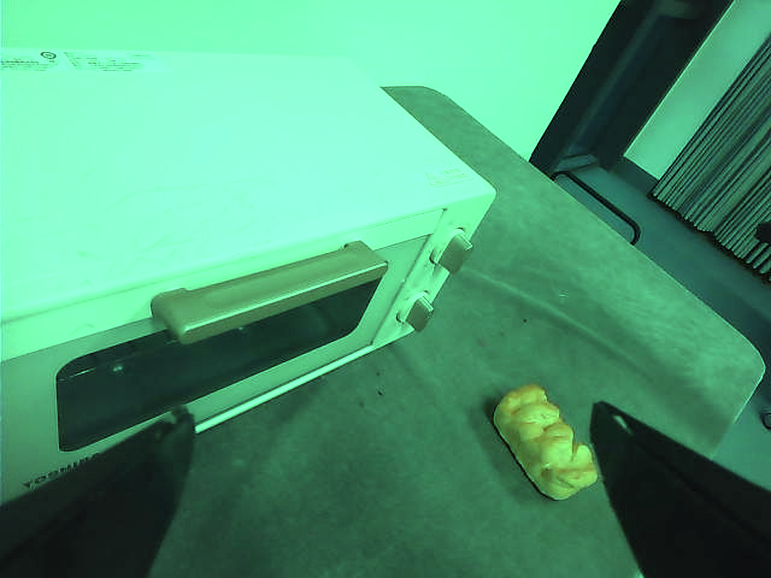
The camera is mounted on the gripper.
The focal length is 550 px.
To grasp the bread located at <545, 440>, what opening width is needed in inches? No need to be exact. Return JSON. {"answer_in": 2}
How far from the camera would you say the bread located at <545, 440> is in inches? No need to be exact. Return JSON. {"answer_in": 19}
